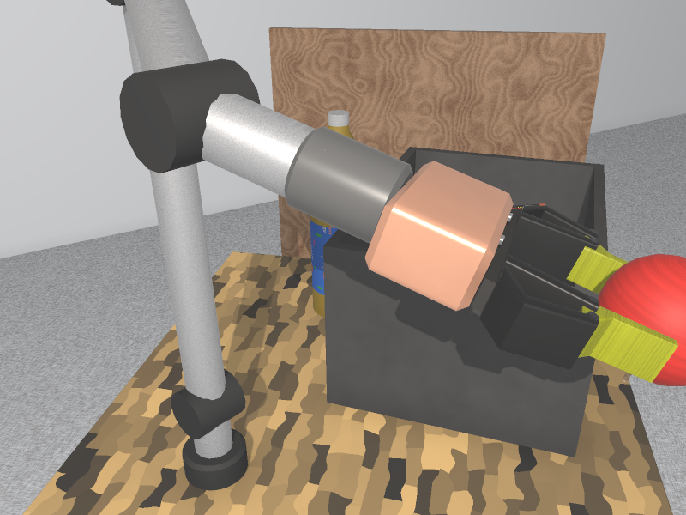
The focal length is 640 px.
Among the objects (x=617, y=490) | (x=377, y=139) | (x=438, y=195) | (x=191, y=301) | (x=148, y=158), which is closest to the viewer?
(x=438, y=195)

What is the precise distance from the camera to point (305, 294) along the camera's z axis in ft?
3.473

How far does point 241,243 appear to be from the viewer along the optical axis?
9.518ft

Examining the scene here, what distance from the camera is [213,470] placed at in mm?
667

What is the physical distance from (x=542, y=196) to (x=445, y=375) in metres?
0.402

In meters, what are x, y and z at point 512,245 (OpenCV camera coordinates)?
(0.092, -0.007, 0.348)

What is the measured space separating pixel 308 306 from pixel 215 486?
39.2 cm

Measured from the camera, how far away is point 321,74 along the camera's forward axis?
137.1 centimetres

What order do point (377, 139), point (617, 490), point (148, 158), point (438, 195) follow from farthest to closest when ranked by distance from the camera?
point (377, 139) → point (617, 490) → point (148, 158) → point (438, 195)

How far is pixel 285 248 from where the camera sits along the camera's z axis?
1578mm

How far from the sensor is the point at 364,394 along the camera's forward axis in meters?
0.786

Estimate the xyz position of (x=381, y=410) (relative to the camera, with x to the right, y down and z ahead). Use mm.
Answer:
(47, 189, 789)

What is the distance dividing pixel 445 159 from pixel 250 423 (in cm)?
51.8

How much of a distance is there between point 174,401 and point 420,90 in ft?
3.000

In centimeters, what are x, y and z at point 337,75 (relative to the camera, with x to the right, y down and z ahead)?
(-1.2, -38.8, 136.6)

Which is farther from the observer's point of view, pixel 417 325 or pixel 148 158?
pixel 417 325

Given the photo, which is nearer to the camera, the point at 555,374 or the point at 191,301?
the point at 191,301

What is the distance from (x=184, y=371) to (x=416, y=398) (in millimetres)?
281

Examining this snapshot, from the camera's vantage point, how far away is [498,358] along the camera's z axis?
701mm

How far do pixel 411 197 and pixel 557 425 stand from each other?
1.674ft

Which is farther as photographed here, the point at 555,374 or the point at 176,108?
the point at 555,374

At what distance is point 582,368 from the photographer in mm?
672

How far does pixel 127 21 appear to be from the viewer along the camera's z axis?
1.627 feet
